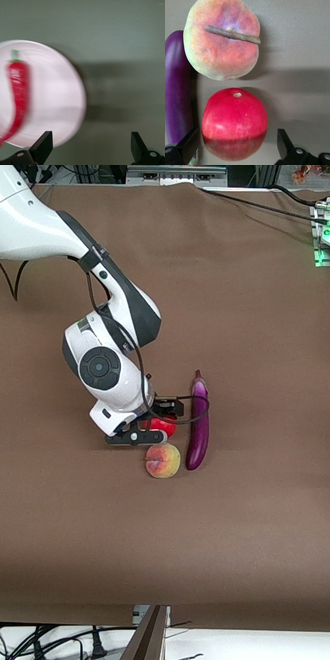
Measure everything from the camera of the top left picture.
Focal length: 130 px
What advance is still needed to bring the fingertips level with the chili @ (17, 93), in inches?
2.6 in

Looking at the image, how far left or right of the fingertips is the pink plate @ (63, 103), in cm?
Left: 5.7 cm

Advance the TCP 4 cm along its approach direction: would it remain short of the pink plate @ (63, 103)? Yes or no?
Yes

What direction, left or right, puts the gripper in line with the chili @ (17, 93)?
Left

